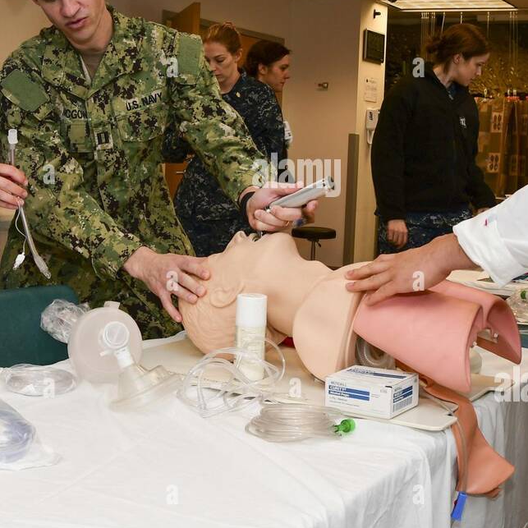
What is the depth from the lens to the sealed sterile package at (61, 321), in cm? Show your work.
Opposite edges: (83, 303), (59, 342)
Actual size across the view ≈ 10.7 cm
Apparent size = √((83 − 59)² + (342 − 303)²) = 46 px
Focal length ≈ 880 px
Depth = focal length × actual size ÷ apparent size = 880 × 10.7 ÷ 46 = 204.7 cm
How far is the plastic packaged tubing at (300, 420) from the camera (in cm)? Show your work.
Opposite edges: (247, 422), (355, 422)
Actual size across the view ≈ 17.9 cm
Apparent size = 355 − 247 = 108 px
Depth = focal length × actual size ÷ apparent size = 880 × 17.9 ÷ 108 = 145.9 cm
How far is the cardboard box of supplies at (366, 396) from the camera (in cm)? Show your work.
Opposite edges: (325, 387), (418, 397)
Actual size across the view ≈ 16.9 cm
Apparent size = √((418 − 325)² + (397 − 387)²) = 94 px
Depth = focal length × actual size ÷ apparent size = 880 × 16.9 ÷ 94 = 158.2 cm
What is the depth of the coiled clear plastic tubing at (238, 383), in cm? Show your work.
Opposite edges: (178, 395), (285, 359)
Actual size across the view ≈ 21.5 cm
Apparent size = √((285 − 178)² + (395 − 359)²) = 113 px
Depth = focal length × actual size ÷ apparent size = 880 × 21.5 ÷ 113 = 167.4 cm
